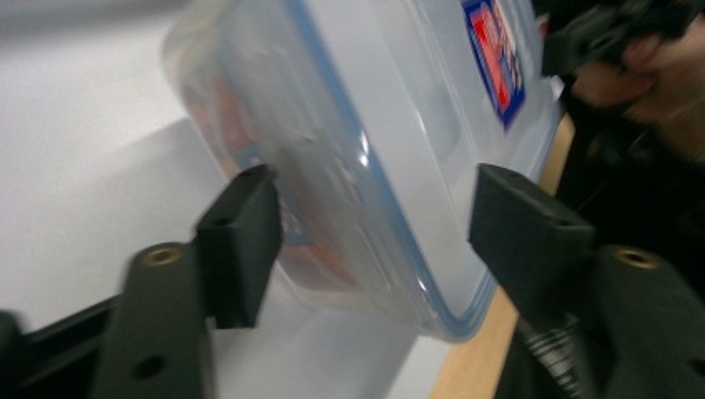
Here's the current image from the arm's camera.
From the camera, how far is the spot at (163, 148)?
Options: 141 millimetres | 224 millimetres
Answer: 141 millimetres
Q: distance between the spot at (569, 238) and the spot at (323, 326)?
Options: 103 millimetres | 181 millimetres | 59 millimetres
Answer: 103 millimetres
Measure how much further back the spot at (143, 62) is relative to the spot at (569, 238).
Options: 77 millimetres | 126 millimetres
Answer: 77 millimetres
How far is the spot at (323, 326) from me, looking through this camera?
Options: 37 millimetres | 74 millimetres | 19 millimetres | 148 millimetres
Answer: 148 millimetres
